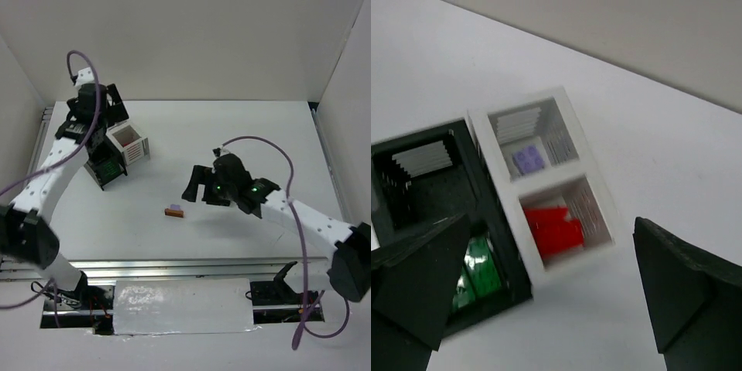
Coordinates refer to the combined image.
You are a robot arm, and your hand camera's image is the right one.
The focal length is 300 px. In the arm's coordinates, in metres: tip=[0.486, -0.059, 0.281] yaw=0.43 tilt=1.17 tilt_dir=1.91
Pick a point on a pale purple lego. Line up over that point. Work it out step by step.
Pale purple lego: at (529, 159)
Where the gripper would land: (523, 246)
Offset right in the picture ≈ 0.012 m
Offset up in the picture ≈ 0.119 m
Picture right, in the arm's axes = (cos(yaw), sin(yaw)) = (cos(0.43), sin(0.43)) = (0.909, 0.417)
Picture up, in the arm's axes = (-sin(yaw), cos(yaw)) = (-0.417, 0.909)
Move = offset right × picture right + offset up × picture up = 0.012 × (0.909, 0.417) + 0.119 × (-0.417, 0.909) = (-0.039, 0.113) m
New position = tip + move = (0.486, -0.059) + (-0.039, 0.113) = (0.447, 0.054) m
Distance to move = √((-0.039)² + 0.113²) = 0.120 m
Lined up before the move (within 0.02 m)? 0.120 ≥ 0.02, so no
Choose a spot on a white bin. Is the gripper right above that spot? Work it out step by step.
White bin: at (494, 162)
Where the gripper would land: (523, 246)
Offset right in the picture ≈ -0.032 m
Offset up in the picture ≈ 0.079 m
Picture right, in the arm's axes = (cos(yaw), sin(yaw)) = (cos(0.43), sin(0.43)) = (0.909, 0.417)
Picture up, in the arm's axes = (-sin(yaw), cos(yaw)) = (-0.417, 0.909)
Move = offset right × picture right + offset up × picture up = -0.032 × (0.909, 0.417) + 0.079 × (-0.417, 0.909) = (-0.062, 0.058) m
New position = tip + move = (0.486, -0.059) + (-0.062, 0.058) = (0.424, -0.001) m
Distance to move = √((-0.062)² + 0.058²) = 0.085 m
Lined up (within 0.02 m)? 0.085 ≥ 0.02, so no
